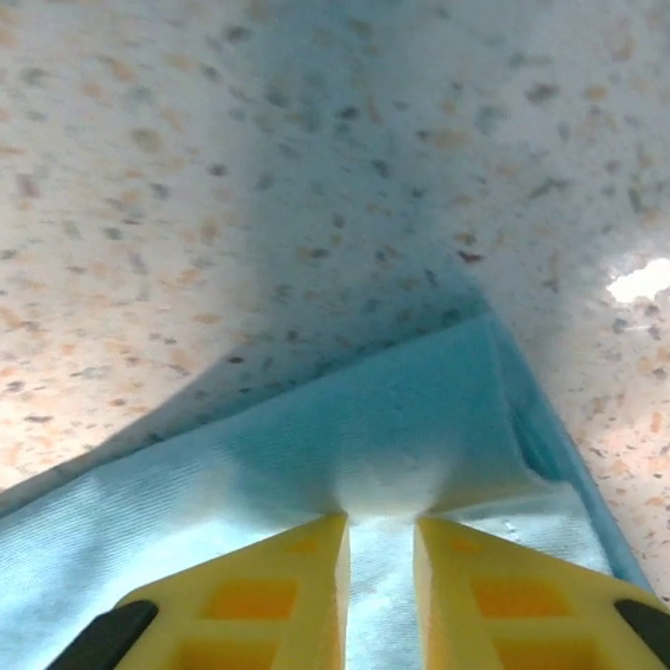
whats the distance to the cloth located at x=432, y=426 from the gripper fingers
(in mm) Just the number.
23
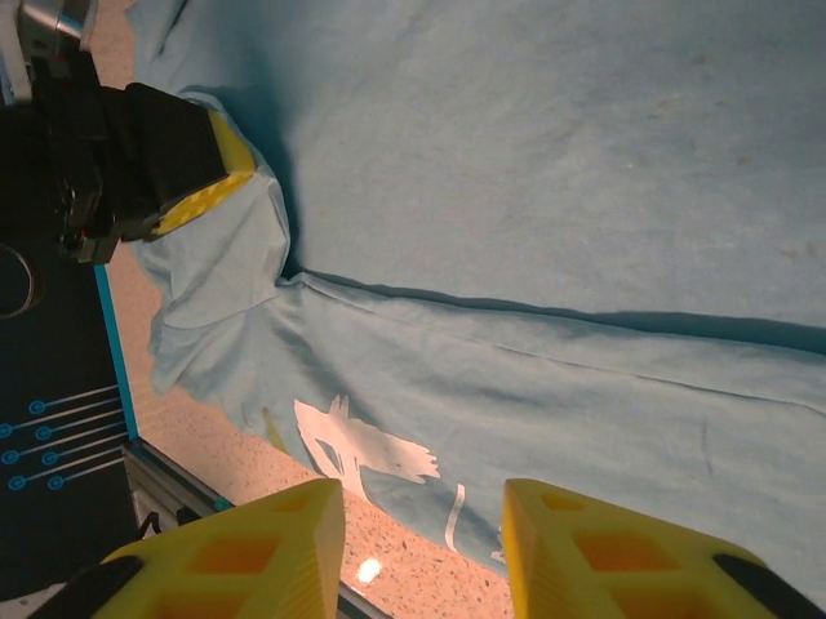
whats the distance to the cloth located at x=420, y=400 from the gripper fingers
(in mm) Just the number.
179
